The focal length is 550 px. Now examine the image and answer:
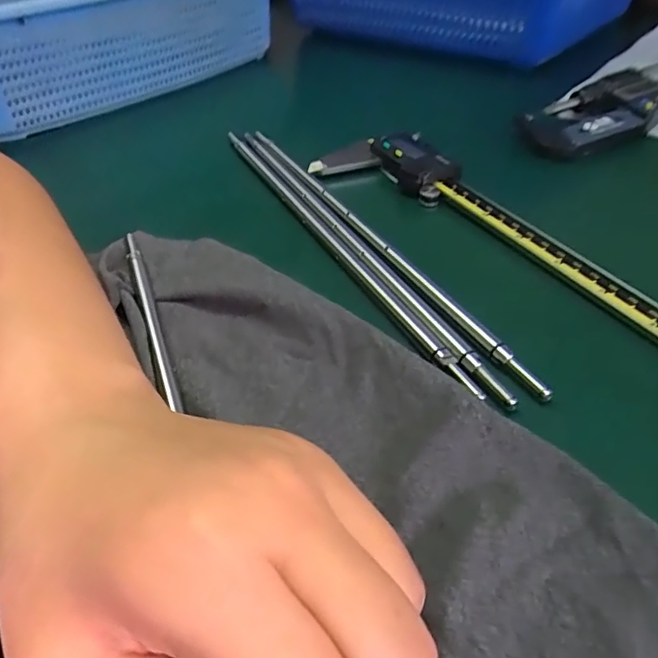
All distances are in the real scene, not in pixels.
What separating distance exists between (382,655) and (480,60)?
18.70 inches

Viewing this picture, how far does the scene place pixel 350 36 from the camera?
21.00 inches

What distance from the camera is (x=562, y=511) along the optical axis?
16.3cm

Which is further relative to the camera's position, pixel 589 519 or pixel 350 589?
pixel 589 519

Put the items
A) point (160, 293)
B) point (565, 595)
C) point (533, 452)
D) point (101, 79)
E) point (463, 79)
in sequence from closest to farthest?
point (565, 595), point (533, 452), point (160, 293), point (101, 79), point (463, 79)

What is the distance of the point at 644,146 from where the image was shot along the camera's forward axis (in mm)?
360

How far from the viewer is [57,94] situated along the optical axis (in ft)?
1.322

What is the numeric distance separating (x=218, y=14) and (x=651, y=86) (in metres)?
0.322

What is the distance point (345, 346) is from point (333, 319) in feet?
0.043

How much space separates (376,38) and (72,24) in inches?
10.59

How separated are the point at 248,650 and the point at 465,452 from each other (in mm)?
101

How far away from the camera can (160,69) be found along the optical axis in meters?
0.441

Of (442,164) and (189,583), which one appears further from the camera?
(442,164)

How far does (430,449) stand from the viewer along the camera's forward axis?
17.4cm

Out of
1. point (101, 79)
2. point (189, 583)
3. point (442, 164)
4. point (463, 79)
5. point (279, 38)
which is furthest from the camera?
point (279, 38)

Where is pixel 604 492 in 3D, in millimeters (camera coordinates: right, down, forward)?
(83, 49, 164)

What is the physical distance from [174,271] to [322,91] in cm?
44.7

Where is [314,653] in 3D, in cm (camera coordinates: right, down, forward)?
(-0.3, 5.8, 9.8)

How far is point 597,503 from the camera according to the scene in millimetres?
162

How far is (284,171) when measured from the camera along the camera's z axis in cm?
33.3

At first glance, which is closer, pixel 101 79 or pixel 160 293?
pixel 160 293

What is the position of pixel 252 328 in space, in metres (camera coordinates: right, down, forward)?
(-0.033, 0.000, 0.232)

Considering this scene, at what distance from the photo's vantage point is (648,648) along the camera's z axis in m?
0.136
